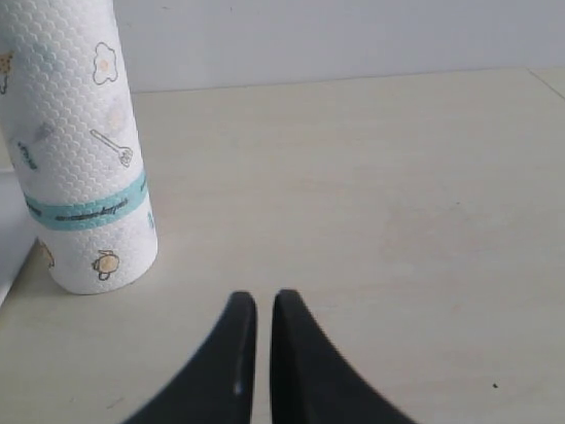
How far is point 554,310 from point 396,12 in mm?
418

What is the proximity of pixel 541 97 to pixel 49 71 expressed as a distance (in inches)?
21.34

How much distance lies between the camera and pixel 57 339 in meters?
0.34

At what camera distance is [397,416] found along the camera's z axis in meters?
0.07

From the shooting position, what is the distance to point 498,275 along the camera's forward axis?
373mm

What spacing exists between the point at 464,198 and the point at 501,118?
166 millimetres

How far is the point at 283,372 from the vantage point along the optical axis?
0.302 ft

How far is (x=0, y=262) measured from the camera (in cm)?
40.1

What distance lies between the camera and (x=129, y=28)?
61.2 cm

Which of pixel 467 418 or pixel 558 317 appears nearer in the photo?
pixel 467 418

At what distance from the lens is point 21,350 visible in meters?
0.34

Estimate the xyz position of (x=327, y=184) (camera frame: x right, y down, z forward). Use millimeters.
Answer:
(42, -26, 475)

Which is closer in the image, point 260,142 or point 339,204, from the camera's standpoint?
point 339,204

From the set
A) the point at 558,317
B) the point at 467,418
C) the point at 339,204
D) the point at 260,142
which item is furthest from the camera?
the point at 260,142

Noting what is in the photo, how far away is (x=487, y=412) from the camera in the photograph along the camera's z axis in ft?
0.95

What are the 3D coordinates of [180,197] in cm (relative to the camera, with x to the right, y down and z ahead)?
(-9.5, -1.4, 47.0)

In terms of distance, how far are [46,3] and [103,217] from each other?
0.450 ft

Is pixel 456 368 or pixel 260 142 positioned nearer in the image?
pixel 456 368

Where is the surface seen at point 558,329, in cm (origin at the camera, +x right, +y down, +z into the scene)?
(17.4, 7.4, 33.2)

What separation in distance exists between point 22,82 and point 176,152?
25.9 centimetres

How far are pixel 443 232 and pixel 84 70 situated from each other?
29.0 centimetres

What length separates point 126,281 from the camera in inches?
14.78

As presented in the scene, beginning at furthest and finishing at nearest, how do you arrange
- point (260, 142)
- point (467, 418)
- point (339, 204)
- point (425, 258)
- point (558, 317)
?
point (260, 142)
point (339, 204)
point (425, 258)
point (558, 317)
point (467, 418)
